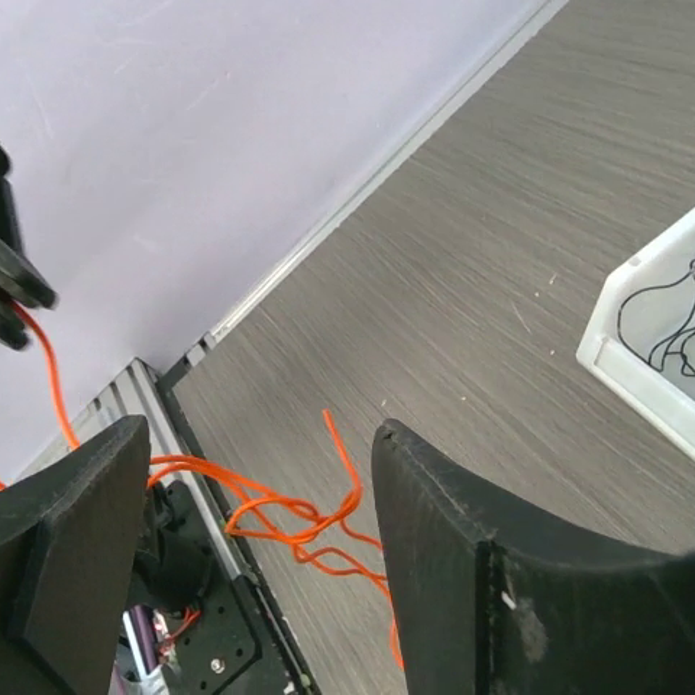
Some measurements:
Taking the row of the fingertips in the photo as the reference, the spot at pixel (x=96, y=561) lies below it.
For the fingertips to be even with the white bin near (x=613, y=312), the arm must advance 18.4 cm.
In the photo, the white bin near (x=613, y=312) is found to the right of the gripper.
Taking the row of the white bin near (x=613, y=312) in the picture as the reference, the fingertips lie below it.
